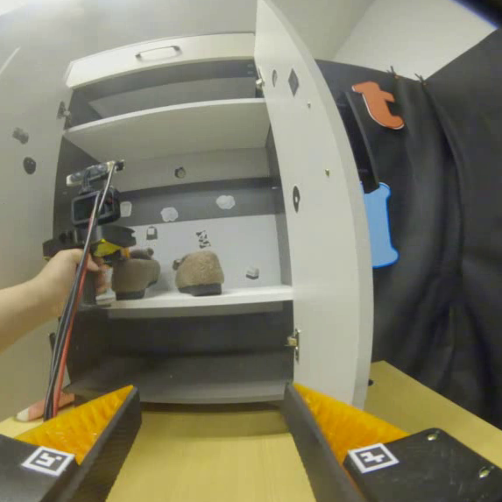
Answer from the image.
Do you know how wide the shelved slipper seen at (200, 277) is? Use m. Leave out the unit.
0.090
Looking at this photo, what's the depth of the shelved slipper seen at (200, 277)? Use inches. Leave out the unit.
19.2
